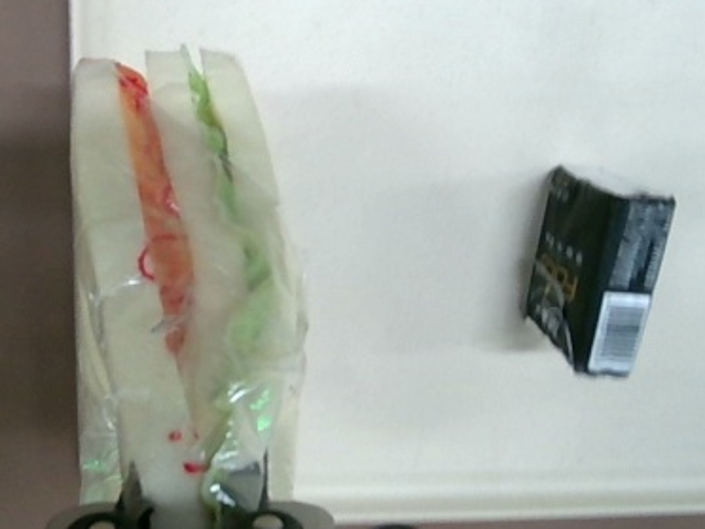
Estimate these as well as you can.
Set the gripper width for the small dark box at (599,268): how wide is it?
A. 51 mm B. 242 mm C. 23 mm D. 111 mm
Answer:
A.
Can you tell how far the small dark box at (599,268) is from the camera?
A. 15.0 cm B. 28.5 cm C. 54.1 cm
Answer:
B.
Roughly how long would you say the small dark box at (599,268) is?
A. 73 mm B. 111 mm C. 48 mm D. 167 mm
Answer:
A.
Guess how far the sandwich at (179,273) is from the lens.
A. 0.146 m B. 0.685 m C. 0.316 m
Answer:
A.
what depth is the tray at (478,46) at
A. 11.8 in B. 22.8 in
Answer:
A.
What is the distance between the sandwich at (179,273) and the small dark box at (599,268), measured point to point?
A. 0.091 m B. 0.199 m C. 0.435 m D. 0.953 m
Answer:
B.
